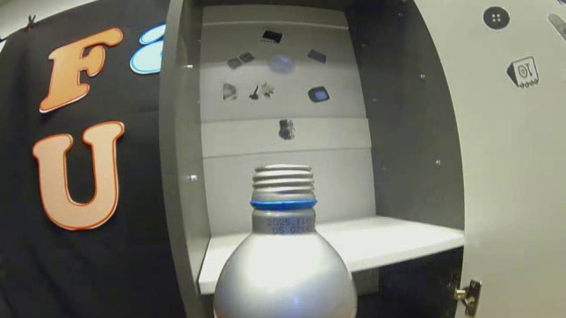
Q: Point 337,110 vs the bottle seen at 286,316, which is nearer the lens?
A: bottle seen at 286,316
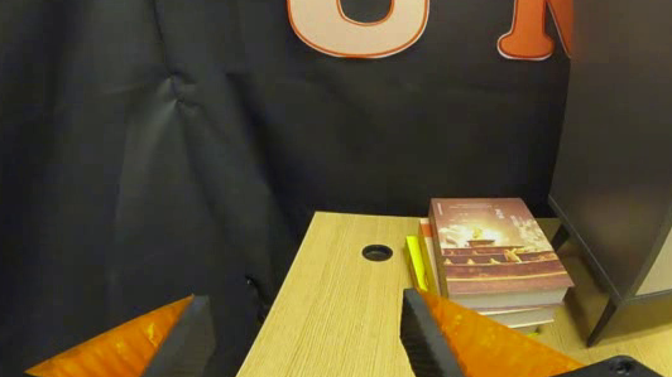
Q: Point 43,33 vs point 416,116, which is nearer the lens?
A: point 43,33
